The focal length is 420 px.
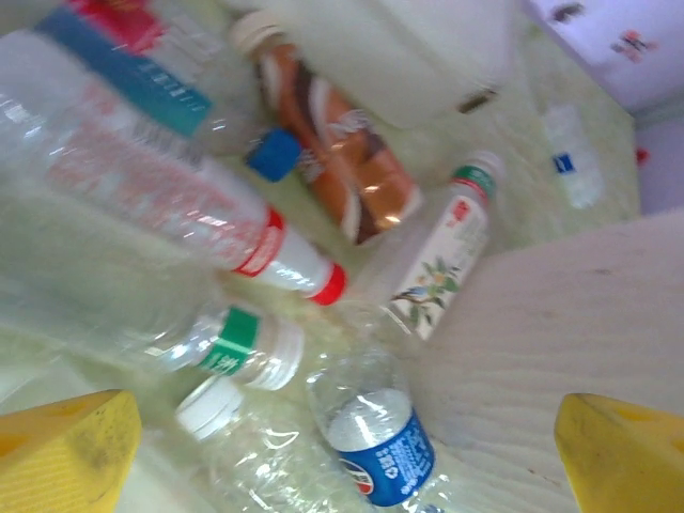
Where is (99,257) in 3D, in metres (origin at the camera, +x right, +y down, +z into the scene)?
(-0.126, 0.000, 0.217)

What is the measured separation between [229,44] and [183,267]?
16.0 centimetres

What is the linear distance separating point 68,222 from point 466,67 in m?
0.261

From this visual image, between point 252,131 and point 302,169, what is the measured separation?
0.043 m

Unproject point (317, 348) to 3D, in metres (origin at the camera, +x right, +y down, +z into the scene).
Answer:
(-0.017, 0.064, 0.289)

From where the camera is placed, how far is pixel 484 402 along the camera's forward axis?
0.249m

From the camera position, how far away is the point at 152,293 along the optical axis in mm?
226

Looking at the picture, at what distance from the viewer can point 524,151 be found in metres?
0.495

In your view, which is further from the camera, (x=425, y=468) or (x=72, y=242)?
(x=425, y=468)

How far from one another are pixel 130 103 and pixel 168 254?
0.239ft

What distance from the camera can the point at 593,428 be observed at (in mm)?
79

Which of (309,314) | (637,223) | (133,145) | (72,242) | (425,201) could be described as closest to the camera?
(133,145)

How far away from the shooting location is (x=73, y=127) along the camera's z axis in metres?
0.168

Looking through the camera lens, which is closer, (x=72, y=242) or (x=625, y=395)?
(x=625, y=395)

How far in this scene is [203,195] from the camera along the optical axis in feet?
0.663

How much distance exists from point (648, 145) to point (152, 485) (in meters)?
0.908

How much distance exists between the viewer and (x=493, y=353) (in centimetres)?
25.3

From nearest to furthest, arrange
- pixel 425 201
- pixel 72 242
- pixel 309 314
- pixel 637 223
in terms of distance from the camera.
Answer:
pixel 72 242
pixel 637 223
pixel 309 314
pixel 425 201

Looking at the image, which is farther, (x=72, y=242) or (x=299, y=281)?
(x=299, y=281)

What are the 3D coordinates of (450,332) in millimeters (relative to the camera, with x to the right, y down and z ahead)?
(75, 53, 289)

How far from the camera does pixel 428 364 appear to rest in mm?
295

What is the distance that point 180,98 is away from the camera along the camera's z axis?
8.70 inches

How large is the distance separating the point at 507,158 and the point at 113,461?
474 millimetres
